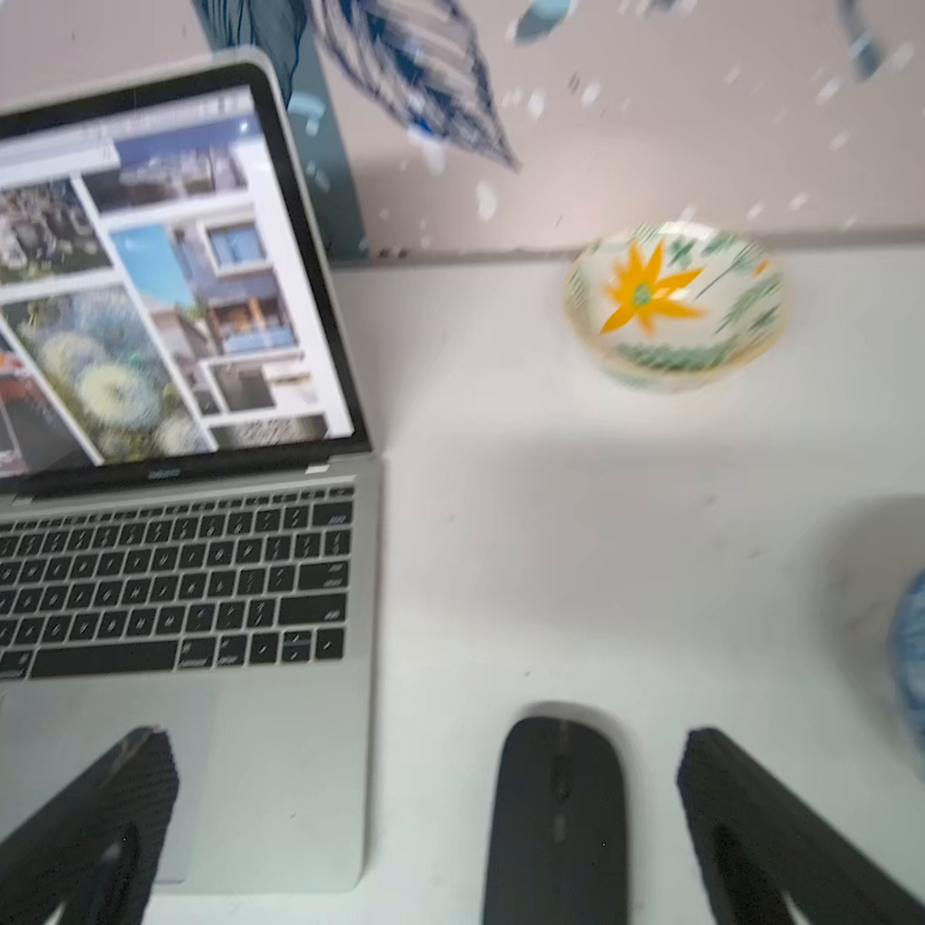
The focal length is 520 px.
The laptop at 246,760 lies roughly 21.8cm from the fingertips.
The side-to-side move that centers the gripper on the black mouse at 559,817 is 5.6cm to the right.
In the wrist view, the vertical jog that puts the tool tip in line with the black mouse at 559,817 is 14.1cm down.
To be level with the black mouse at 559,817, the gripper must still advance 7.4cm.
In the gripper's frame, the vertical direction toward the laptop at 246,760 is down.
